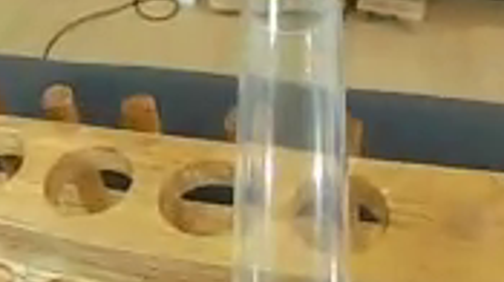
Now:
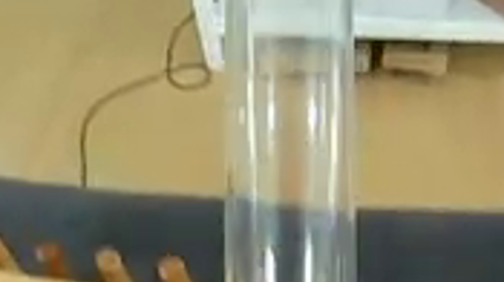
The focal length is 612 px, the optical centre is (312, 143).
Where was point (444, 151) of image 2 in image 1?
hidden
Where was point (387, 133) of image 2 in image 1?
[363, 72]
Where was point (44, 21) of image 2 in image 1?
out of view
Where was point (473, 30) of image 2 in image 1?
out of view
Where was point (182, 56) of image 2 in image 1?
out of view
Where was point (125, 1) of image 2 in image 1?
out of view
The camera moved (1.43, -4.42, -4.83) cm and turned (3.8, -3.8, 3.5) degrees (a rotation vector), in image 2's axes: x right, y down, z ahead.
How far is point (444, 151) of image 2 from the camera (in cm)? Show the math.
Same point in image 1: hidden, so can't triangulate
Estimated depth ~ 143.2 cm
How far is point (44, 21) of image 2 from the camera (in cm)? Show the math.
Same point in image 1: out of view, so can't triangulate
Estimated depth ~ 204.3 cm
